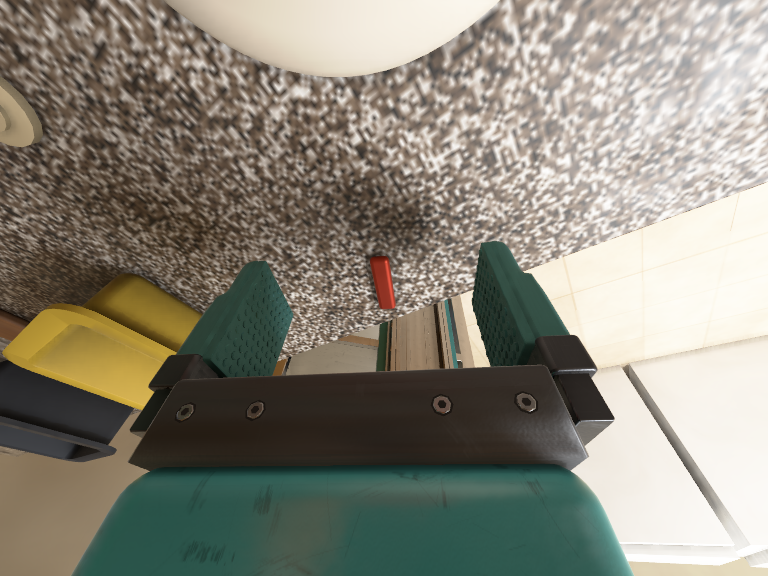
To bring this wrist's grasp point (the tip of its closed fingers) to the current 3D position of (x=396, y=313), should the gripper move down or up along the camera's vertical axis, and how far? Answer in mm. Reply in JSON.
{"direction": "down", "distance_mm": 21}

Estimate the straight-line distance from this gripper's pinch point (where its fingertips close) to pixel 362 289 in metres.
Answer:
0.05

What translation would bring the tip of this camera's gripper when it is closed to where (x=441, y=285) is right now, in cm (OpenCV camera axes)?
(4.2, 0.1, 4.6)

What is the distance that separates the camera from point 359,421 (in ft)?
0.19

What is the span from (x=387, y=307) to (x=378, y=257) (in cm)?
4.1

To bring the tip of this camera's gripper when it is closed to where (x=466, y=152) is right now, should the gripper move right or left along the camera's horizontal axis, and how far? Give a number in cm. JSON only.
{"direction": "right", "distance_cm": 4.1}

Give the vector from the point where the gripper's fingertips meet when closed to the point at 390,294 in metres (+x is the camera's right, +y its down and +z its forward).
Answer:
(0.009, 0.007, 0.046)

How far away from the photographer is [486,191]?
13.2 cm

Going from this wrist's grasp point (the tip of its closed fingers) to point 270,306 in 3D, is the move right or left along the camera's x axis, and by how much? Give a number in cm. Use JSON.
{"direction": "left", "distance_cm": 4.7}

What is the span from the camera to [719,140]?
0.11 m

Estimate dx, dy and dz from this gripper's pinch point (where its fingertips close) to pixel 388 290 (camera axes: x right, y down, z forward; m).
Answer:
(0.007, 0.004, 0.044)

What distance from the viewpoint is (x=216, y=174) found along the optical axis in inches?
5.28

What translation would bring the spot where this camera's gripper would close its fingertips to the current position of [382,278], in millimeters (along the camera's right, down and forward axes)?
(3, -3, 37)

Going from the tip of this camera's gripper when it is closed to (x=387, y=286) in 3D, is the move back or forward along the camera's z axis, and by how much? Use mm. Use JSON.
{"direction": "forward", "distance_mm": 41}

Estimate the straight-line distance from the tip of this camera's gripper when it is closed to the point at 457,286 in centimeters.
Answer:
7.0

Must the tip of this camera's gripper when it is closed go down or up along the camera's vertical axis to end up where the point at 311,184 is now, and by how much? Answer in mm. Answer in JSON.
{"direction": "up", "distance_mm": 49}

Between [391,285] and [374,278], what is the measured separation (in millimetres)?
12

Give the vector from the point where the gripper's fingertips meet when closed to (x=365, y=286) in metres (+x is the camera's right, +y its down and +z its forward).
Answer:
(-0.008, 0.002, 0.051)

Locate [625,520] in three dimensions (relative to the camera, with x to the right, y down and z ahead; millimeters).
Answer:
(1268, 1220, 1415)
